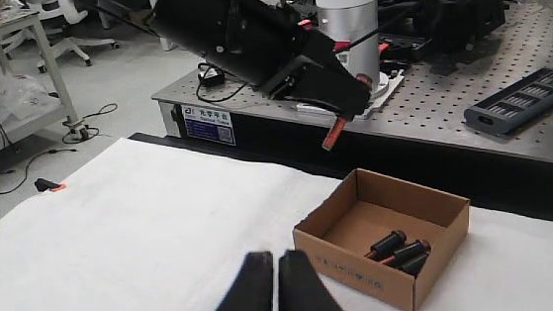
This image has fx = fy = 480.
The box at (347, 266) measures 15.8 centimeters across.
